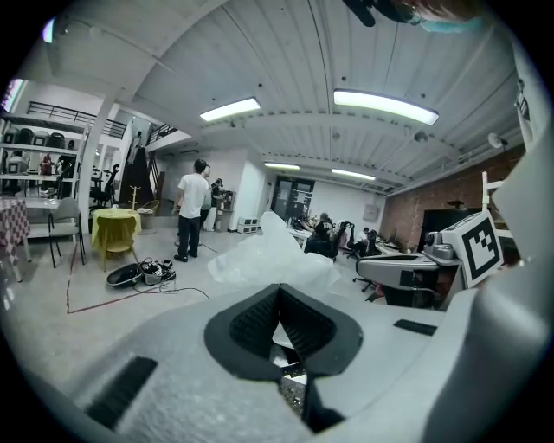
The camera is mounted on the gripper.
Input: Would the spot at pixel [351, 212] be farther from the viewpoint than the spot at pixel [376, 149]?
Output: yes
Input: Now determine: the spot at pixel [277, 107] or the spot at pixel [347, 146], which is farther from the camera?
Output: the spot at pixel [347, 146]
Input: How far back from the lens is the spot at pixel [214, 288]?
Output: roughly 1.48 m
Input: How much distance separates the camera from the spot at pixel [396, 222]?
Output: roughly 3.32 m
